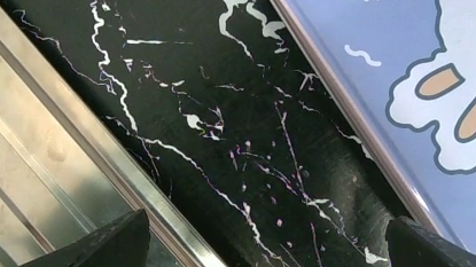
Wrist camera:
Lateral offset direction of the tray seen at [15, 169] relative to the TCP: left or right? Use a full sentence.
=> Relative to the gripper, the tray seen at [15, 169] is on the left.
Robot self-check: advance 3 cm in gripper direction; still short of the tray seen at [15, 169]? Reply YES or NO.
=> YES
